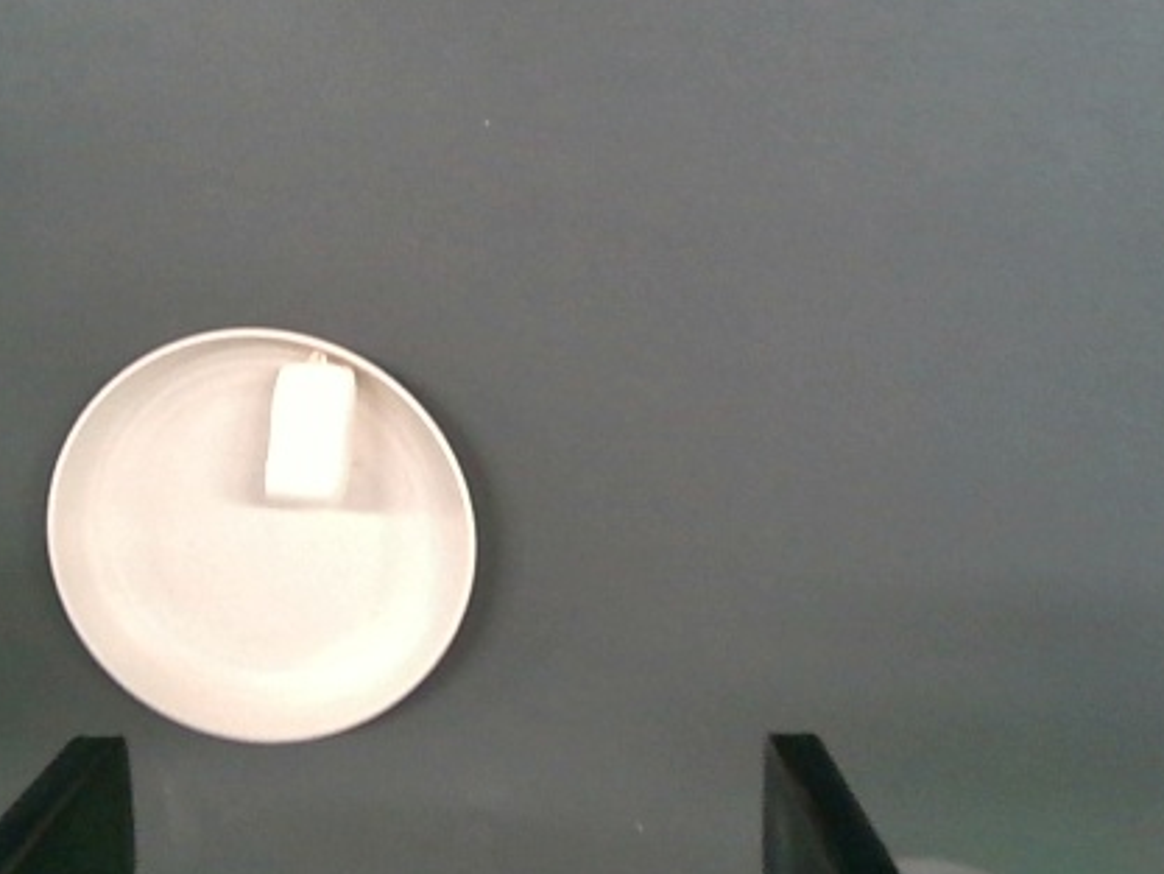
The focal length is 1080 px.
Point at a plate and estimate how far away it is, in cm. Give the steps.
Location: (263, 618)
Edges: (48, 536), (473, 536)
Apparent size = 473 − 48 = 425 px
Real size ≈ 19.8 cm
Depth = focal length × real size / apparent size = 1080 × 19.8 / 425 = 50.3 cm
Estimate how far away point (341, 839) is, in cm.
55.2
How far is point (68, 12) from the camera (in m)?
0.478
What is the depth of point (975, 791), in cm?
54.7
